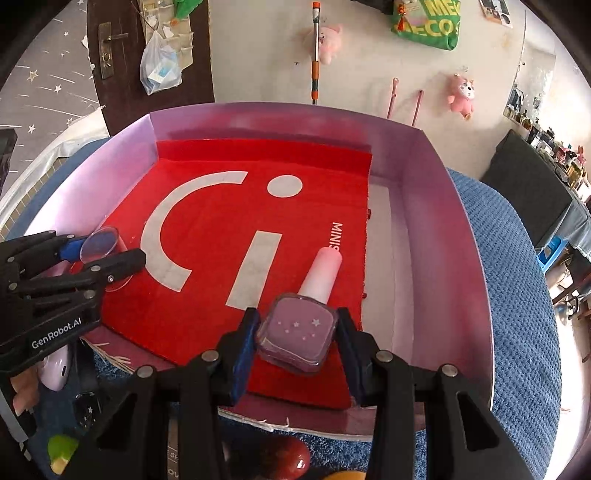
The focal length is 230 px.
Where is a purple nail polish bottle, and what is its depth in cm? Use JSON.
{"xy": [294, 339], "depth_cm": 9.9}
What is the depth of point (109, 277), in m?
0.105
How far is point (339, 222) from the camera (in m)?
0.177
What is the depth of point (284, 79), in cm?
96.8
